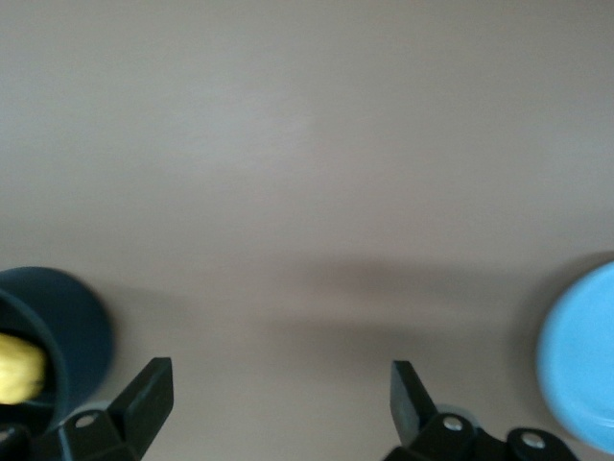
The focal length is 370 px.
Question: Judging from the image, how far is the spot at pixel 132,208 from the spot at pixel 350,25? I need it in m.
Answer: 0.279

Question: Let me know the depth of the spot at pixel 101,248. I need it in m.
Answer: 0.381

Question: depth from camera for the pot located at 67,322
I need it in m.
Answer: 0.328

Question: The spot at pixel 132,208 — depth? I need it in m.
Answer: 0.375

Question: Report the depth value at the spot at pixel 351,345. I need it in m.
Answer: 0.376

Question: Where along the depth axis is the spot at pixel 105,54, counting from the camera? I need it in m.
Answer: 0.363

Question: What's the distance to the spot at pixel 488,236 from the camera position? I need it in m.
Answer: 0.358

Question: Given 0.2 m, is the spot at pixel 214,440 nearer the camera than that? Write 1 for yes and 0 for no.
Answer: 0

